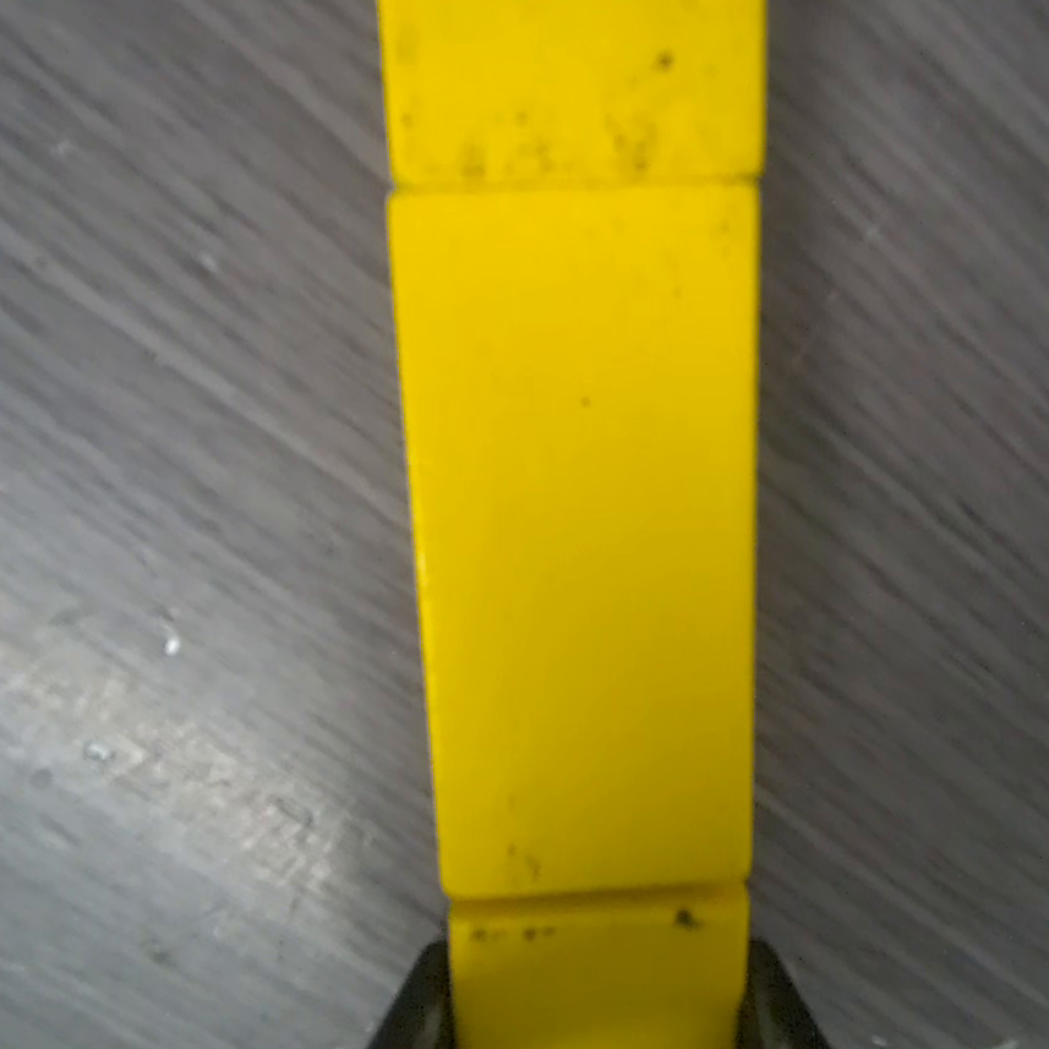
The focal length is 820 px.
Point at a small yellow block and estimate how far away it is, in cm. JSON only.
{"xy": [597, 985], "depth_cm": 8.0}
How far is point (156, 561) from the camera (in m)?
0.084
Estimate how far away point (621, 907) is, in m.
0.079
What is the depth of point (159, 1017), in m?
0.095
